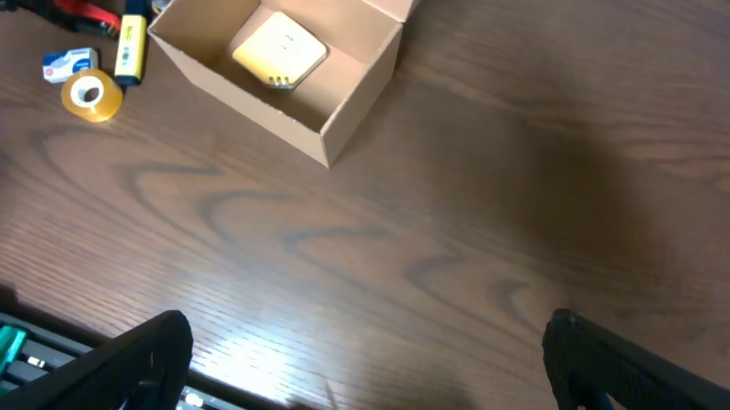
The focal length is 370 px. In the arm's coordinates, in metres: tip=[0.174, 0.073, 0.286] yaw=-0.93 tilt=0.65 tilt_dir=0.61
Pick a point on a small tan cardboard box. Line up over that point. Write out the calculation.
Small tan cardboard box: pixel (313, 115)
Spot straight below the gripper: (355, 297)
Offset right in the picture ≈ -0.052 m
Offset up in the picture ≈ 0.202 m
Picture right, in the arm's axes = (cos(yaw), sin(yaw)) = (cos(-0.93), sin(-0.93)) = (0.598, -0.802)
Picture up, in the arm's axes = (-sin(yaw), cos(yaw)) = (0.802, 0.598)
Move = offset right * picture right + offset up * picture up = -0.052 * (0.598, -0.802) + 0.202 * (0.802, 0.598) = (0.131, 0.163) m
Goal = tip + move = (0.174, 0.073) + (0.131, 0.163) = (0.305, 0.236) m
Length of the move = sqrt(0.131^2 + 0.163^2) = 0.209 m
Lined up to begin with (within 0.02 m)? 0.209 >= 0.02, so no
